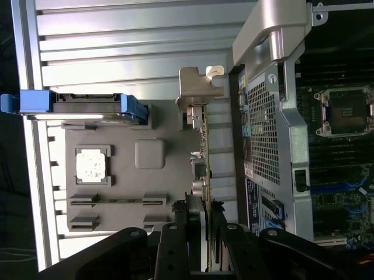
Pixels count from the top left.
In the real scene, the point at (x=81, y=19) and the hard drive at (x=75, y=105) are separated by 230 millimeters, point to point.
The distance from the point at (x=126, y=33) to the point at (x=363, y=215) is 472 millimeters.
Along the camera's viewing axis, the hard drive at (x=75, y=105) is 212 millimeters out.
